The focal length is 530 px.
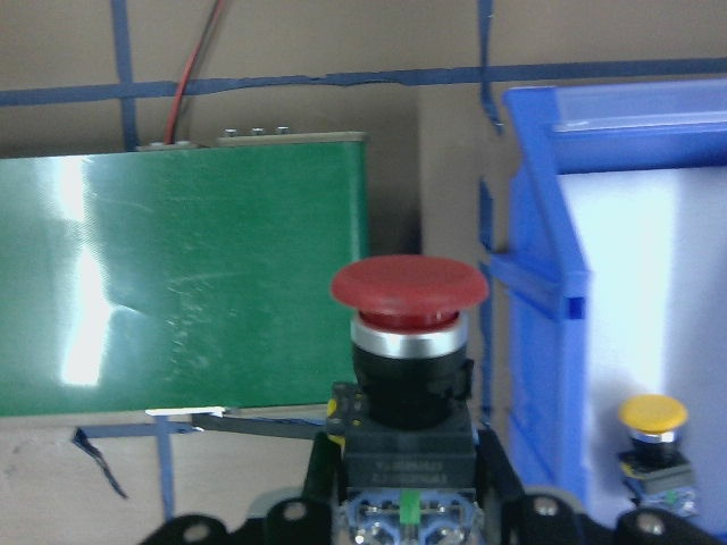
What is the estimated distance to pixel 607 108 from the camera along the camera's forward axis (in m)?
0.29

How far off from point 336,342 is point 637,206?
206 millimetres

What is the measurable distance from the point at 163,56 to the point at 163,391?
214 millimetres

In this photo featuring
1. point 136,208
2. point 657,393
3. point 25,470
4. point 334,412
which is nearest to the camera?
point 334,412

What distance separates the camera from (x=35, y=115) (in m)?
0.35

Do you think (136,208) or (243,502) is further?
(243,502)

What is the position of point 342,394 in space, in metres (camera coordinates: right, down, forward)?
(-0.007, 0.035, 0.151)

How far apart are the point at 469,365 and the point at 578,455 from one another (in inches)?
5.18

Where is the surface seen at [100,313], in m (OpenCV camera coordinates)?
(-0.151, 0.024, 0.301)

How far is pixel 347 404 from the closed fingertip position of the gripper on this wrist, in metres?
0.03

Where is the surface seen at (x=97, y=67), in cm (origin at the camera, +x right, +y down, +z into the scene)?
(-17.6, -13.4, 34.4)

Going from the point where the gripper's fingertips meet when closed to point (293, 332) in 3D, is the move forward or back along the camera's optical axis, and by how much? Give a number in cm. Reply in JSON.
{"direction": "forward", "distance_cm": 14.5}

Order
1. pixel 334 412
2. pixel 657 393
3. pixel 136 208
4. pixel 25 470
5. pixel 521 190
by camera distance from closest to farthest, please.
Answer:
pixel 334 412 < pixel 136 208 < pixel 521 190 < pixel 657 393 < pixel 25 470

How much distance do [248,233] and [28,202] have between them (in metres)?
0.12

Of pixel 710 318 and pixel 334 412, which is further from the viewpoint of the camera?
pixel 710 318

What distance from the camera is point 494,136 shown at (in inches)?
13.96

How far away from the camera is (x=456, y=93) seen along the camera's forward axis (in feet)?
1.15

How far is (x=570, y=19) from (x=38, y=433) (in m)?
0.47

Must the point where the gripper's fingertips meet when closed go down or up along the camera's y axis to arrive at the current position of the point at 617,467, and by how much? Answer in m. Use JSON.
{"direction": "down", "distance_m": 0.076}

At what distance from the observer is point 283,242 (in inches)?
11.68

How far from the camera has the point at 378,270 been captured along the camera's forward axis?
0.15 m

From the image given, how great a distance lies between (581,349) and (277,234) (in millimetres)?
167

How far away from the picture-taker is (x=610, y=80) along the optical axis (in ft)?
1.15

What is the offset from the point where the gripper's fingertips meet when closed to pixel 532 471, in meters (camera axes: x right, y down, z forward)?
(0.093, 0.068, 0.174)

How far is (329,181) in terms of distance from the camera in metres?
0.29

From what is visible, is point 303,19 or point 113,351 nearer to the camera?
point 113,351

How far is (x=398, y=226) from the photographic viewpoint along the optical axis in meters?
0.36
